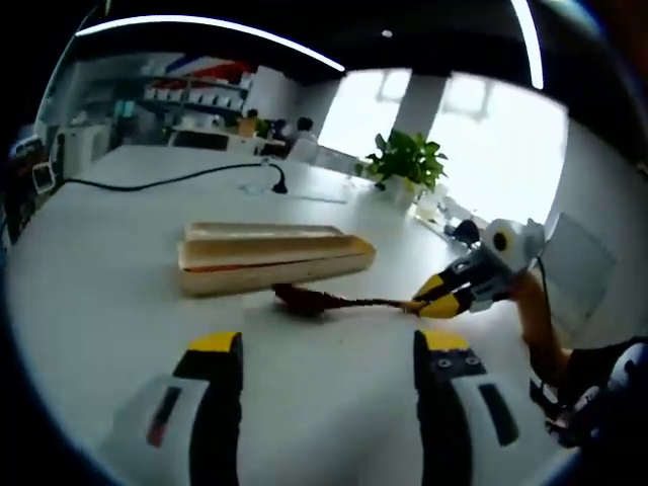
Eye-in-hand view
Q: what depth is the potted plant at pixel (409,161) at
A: Approximately 84.7 cm.
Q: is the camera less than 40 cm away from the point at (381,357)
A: Yep
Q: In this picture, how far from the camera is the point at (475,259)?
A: About 23.6 cm from the camera.
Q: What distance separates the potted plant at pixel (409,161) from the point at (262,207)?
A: They're about 73.8 cm apart.
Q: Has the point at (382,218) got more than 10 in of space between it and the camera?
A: Yep
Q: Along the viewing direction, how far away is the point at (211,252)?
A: Its depth is about 18.2 cm.
